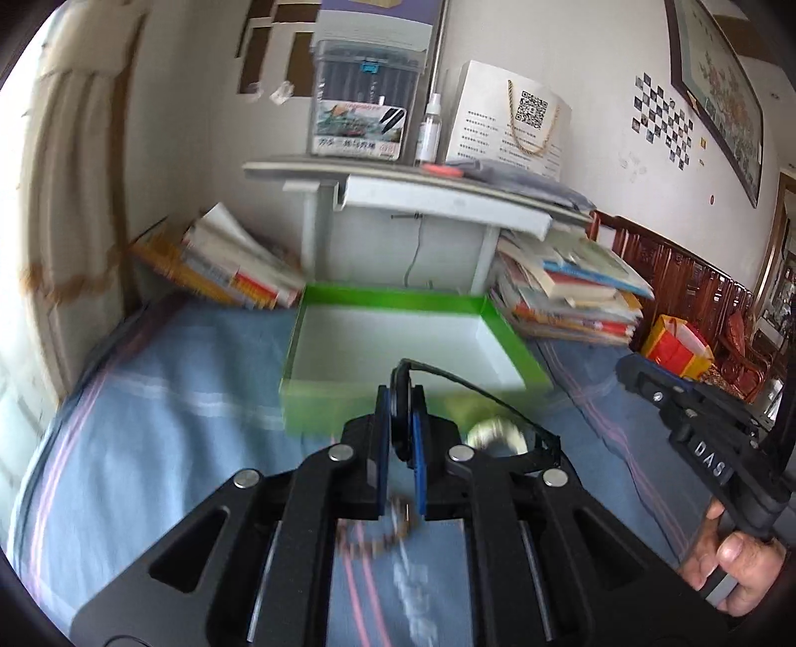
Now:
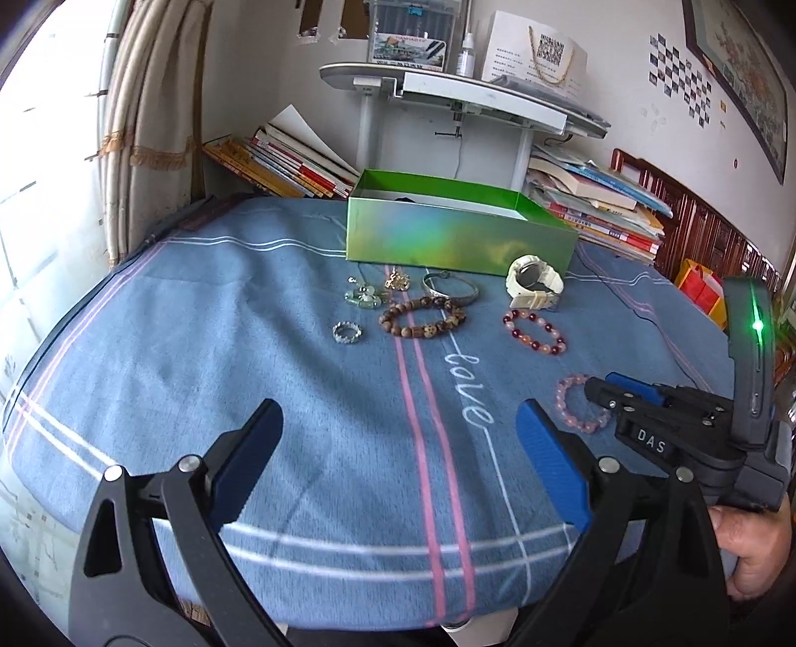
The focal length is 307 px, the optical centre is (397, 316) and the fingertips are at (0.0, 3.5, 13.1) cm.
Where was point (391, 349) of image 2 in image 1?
[342, 575]
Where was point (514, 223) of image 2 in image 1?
[477, 383]
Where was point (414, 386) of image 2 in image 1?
[367, 623]
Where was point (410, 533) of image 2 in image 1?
out of view
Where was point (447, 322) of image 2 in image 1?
[397, 531]
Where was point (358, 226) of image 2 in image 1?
[295, 408]
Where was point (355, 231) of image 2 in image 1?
[293, 410]
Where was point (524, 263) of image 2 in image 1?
[484, 437]
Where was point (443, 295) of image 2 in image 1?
[393, 494]
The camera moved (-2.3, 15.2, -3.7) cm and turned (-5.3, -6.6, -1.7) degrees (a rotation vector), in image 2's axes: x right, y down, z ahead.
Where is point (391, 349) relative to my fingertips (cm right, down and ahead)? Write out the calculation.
Same point in image 1: (342, 575)
Lens distortion: too large to triangulate
Estimated depth ≈ 22.9 cm
Right of the camera = (x - centre x) · depth / focal length = (391 - 397) · 22.9 / 307 = -0.4 cm
Down from the camera = (y - centre y) · depth / focal length = (349 - 316) · 22.9 / 307 = 2.5 cm
From the fingertips = (right, down, depth) - fingertips = (-0.4, 2.5, 22.9) - (0.0, 3.5, 13.1) = (-0.4, -1.0, 9.8) cm
Between the fingers? no
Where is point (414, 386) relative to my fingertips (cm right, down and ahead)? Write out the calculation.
Same point in image 1: (367, 623)
Lens distortion: too large to triangulate
Estimated depth ≈ 20.0 cm
Right of the camera = (x - centre x) · depth / focal length = (414 - 397) · 20.0 / 307 = 1.1 cm
Down from the camera = (y - centre y) · depth / focal length = (386 - 316) · 20.0 / 307 = 4.6 cm
From the fingertips = (right, down, depth) - fingertips = (1.1, 4.6, 20.0) - (0.0, 3.5, 13.1) = (1.1, 1.1, 6.9) cm
Between the fingers? no
